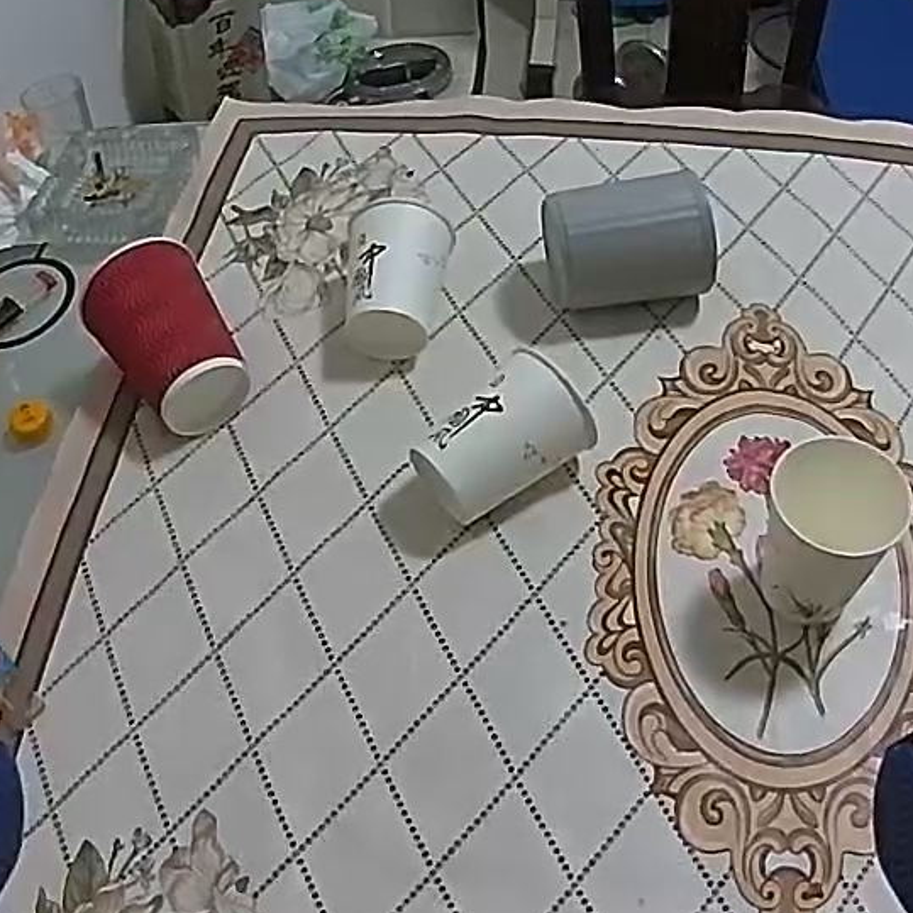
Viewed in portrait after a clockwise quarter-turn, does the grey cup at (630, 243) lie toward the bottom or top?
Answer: Bottom
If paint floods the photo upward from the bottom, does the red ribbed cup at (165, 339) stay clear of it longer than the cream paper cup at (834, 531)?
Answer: Yes
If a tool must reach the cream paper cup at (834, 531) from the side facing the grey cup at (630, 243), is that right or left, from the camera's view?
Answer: Left
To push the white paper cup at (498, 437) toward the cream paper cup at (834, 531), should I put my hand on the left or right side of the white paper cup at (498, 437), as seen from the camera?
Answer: Left
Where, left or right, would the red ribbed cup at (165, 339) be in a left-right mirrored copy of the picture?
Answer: Right
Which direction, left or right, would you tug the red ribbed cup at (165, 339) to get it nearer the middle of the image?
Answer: Right
